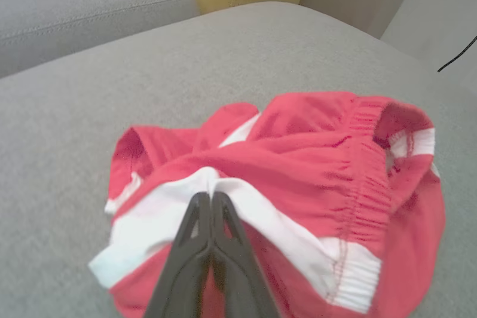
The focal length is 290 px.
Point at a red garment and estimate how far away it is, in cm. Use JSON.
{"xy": [317, 156], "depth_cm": 12.0}
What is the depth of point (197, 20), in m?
0.353
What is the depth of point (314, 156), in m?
0.120
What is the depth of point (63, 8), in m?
0.381
